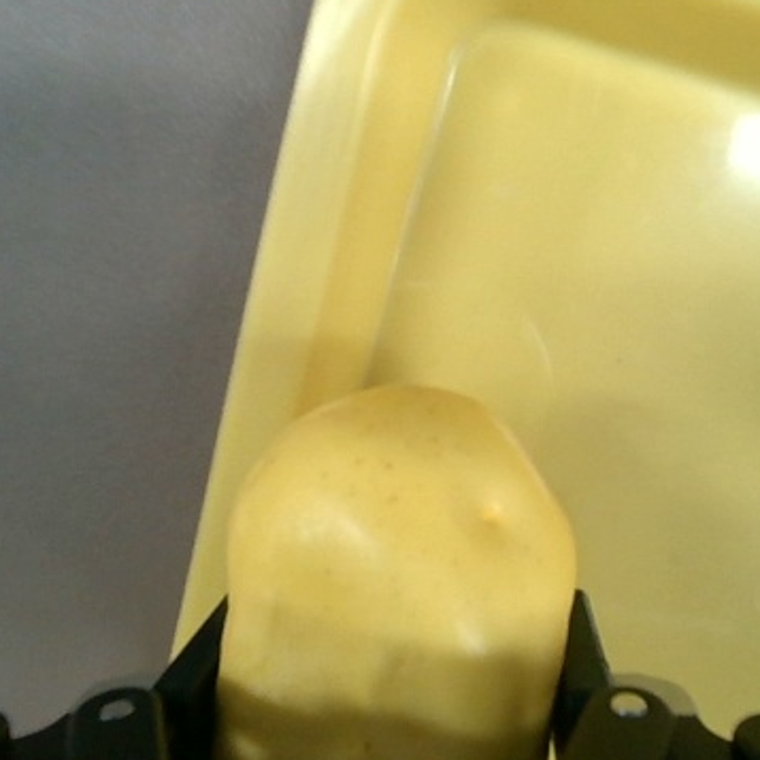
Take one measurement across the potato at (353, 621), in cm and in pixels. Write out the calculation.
Actual span ≈ 5.4 cm
Endpoints: (228, 614), (565, 635)
Span in the image = √((565 - 228)² + (635 - 614)²) = 338 px
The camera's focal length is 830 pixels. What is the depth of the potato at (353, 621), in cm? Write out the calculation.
Depth = focal length × actual span / span in the image = 830 × 5.4 / 338 = 13.3 cm
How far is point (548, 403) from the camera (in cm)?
19.7
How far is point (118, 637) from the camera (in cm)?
22.4
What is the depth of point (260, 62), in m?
0.187
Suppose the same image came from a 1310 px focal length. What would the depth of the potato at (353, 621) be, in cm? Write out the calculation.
Depth = focal length × actual span / span in the image = 1310 × 5.4 / 338 = 20.9 cm
